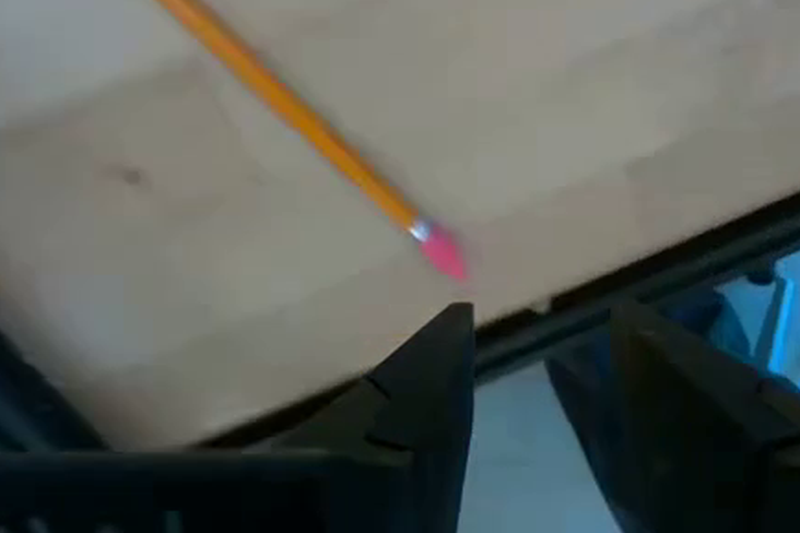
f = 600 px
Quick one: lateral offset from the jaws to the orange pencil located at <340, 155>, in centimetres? 6.1 centimetres left
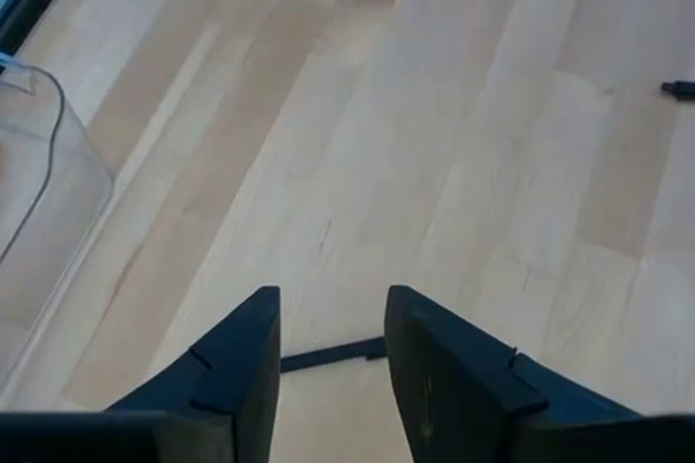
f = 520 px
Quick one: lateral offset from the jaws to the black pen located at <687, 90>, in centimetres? 29.4 centimetres right
